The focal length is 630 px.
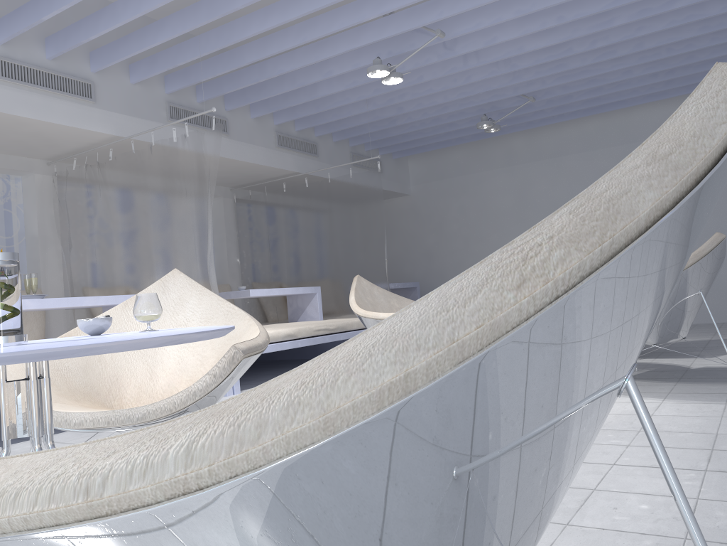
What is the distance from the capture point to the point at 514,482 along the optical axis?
48 centimetres

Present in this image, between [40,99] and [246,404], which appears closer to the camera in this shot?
[246,404]

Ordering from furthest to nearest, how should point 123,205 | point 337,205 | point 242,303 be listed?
1. point 242,303
2. point 337,205
3. point 123,205

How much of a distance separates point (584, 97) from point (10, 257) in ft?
20.8

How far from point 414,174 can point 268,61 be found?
13.2ft

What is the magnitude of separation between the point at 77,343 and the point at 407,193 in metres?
8.00

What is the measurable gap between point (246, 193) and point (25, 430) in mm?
6464

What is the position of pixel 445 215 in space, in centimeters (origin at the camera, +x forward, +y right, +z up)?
(866, 113, 80)

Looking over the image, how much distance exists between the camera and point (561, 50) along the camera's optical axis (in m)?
5.27

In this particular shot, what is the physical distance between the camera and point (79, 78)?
4.64 m

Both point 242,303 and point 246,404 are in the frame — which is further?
point 242,303

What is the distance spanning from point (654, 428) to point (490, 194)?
790 cm

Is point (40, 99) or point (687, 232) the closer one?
point (687, 232)

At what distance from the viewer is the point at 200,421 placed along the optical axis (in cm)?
37

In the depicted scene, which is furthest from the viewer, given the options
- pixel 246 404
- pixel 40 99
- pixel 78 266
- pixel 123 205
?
pixel 78 266

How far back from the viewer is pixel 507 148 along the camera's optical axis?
818cm

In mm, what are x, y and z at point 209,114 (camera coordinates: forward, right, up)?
(5719, -1403, 1441)

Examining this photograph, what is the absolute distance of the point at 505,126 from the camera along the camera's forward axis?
7.72 meters

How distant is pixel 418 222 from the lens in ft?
29.1

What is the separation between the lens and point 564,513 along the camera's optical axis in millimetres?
1555

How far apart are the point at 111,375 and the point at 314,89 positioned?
13.4 ft

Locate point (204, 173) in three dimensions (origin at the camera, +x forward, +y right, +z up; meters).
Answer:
(4.46, -1.13, 0.71)

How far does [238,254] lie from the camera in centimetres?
733
